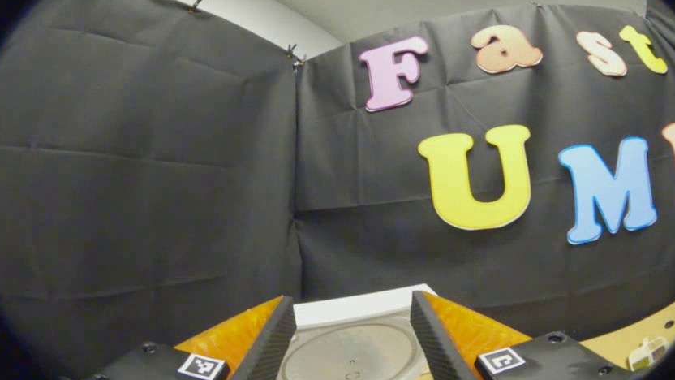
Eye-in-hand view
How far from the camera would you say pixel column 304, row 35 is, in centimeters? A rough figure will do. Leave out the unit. 213
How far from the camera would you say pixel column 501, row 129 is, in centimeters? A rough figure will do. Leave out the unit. 65
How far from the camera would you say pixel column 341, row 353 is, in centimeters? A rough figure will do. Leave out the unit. 29
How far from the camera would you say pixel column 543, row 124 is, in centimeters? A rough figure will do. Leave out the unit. 58
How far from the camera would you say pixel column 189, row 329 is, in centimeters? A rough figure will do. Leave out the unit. 60
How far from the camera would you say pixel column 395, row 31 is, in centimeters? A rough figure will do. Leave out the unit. 94
